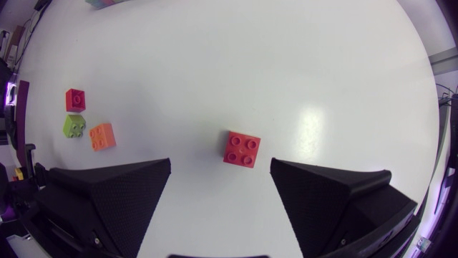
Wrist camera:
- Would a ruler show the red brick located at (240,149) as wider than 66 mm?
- no
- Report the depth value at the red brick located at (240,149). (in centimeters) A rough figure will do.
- 16 cm.
